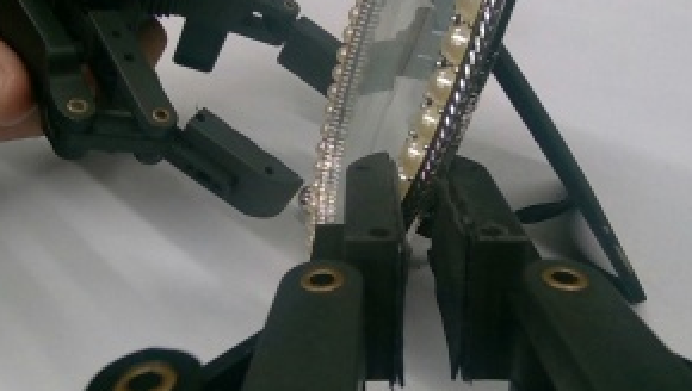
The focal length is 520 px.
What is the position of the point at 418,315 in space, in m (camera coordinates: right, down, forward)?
(0.027, 0.044, 0.191)

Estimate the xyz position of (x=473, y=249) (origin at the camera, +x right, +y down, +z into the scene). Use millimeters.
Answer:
(18, 8, 75)

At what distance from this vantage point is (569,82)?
275 mm

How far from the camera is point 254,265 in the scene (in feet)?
0.700

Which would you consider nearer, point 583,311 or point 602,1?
point 583,311

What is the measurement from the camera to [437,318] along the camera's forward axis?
0.189 m

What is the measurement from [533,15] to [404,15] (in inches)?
9.53

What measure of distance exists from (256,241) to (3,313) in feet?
0.330

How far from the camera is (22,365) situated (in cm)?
19.4

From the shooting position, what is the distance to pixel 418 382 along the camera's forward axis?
0.175 metres

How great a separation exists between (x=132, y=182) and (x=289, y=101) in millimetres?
91

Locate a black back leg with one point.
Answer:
[557,165]

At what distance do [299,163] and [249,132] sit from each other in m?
0.038

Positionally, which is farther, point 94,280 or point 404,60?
point 94,280

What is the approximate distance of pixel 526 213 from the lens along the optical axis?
21.4 cm

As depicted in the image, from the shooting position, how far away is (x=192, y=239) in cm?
22.7

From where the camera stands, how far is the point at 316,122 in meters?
0.271
